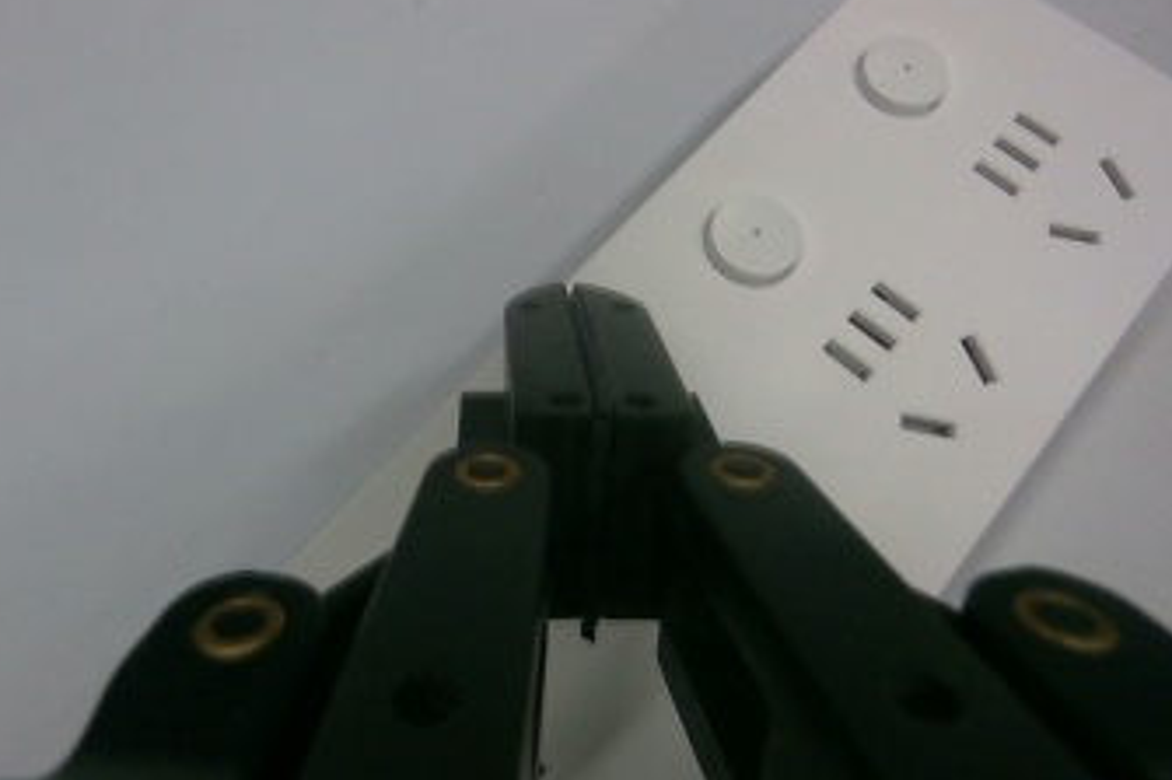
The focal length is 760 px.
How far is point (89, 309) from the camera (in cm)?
14.7
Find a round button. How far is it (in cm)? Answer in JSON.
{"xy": [900, 68], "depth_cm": 12.6}
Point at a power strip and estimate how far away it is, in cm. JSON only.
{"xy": [897, 260], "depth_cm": 11.7}
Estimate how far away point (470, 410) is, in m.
0.09
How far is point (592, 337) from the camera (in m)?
0.09
